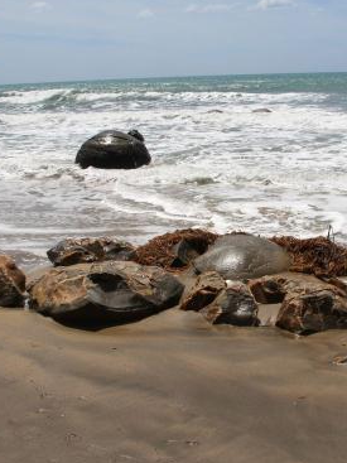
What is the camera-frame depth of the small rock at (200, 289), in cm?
419.1
